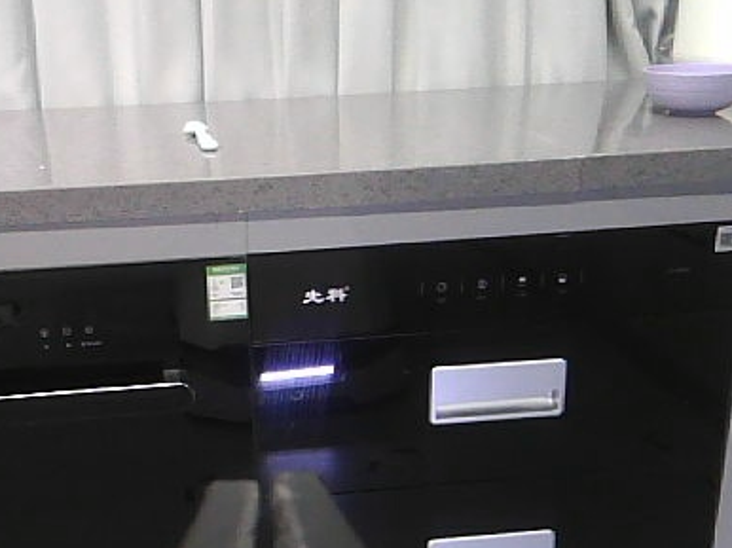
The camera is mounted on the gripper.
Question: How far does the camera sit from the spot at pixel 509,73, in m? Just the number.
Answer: 1.696

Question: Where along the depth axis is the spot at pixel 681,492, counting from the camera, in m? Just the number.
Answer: 1.257

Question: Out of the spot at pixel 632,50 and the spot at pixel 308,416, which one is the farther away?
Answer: spot at pixel 632,50

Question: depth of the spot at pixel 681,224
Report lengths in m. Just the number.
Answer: 1.134

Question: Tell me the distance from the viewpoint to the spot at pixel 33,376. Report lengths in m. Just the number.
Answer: 1.029

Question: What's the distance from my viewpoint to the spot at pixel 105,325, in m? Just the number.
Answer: 1.030

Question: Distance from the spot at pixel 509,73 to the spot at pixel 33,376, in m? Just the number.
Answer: 1.017

